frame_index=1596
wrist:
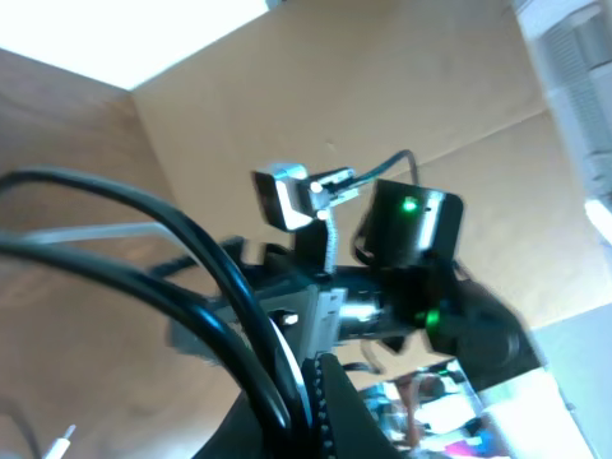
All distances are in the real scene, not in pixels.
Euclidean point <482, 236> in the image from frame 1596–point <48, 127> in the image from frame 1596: 0.804 meters
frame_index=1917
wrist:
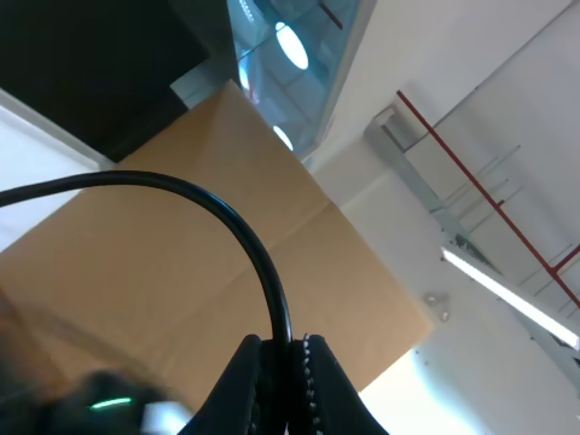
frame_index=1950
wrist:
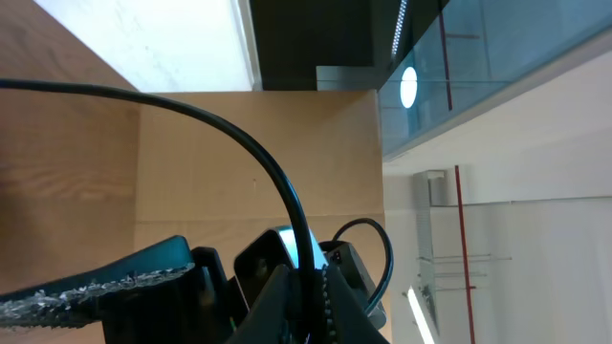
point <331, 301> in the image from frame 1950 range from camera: 0.070 meters
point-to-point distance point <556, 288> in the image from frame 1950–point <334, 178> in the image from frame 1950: 2.646 meters
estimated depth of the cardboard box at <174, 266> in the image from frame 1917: 0.971 meters
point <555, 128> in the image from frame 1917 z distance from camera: 2.698 meters
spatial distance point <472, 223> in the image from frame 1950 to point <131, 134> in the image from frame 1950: 3.269 meters
